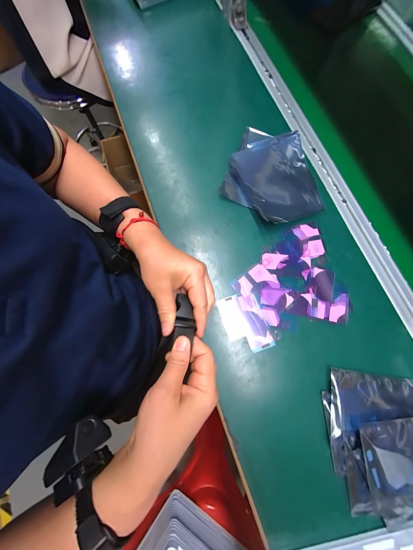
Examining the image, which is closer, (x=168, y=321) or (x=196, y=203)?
(x=168, y=321)

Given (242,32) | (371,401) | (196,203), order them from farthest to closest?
1. (196,203)
2. (242,32)
3. (371,401)

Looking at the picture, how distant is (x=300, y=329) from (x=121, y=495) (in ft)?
0.845

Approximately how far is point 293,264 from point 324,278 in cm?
4.9

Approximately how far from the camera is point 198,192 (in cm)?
75.3

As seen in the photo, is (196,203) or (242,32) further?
(196,203)

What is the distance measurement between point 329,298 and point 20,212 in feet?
1.189

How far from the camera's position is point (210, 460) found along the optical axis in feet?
1.692

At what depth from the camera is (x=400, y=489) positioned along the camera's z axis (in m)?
0.212

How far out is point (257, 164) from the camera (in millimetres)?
315

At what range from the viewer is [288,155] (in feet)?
1.046

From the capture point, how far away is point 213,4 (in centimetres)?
43.8

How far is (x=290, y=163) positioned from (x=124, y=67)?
56.4cm

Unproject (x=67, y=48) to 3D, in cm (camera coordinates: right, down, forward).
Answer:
(-42.8, -69.7, 57.1)

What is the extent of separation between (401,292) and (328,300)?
0.122 meters

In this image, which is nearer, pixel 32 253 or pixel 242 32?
pixel 32 253

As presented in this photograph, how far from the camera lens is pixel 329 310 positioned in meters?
0.275

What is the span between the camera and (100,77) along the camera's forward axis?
0.665m

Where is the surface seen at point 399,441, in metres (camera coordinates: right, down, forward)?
(0.231, 0.199, 0.222)

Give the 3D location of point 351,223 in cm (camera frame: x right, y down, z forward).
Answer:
(24.7, -8.8, 31.5)

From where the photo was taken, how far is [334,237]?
30.1cm

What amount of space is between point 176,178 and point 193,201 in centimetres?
11.8

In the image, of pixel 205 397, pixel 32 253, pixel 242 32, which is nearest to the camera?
pixel 32 253
